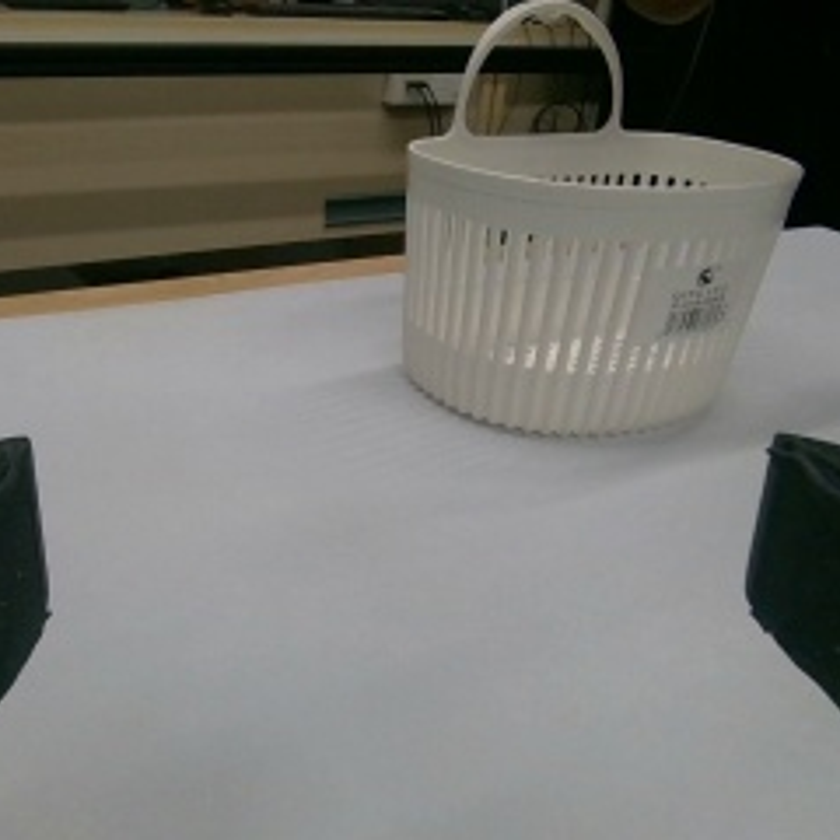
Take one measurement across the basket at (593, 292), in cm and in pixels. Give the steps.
True span ≈ 14.3 cm
Opposite edges: (410, 167), (753, 298)
Span in pixels = sqrt((753 - 410)^2 + (298 - 167)^2) = 367 px
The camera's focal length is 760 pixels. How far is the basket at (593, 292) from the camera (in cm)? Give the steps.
Depth = focal length * true span / span in pixels = 760 * 14.3 / 367 = 29.6 cm
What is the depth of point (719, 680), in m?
0.20
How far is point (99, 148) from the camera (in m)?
1.34
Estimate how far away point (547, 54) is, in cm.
139.3
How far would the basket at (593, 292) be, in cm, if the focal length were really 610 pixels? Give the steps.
Depth = focal length * true span / span in pixels = 610 * 14.3 / 367 = 23.8 cm
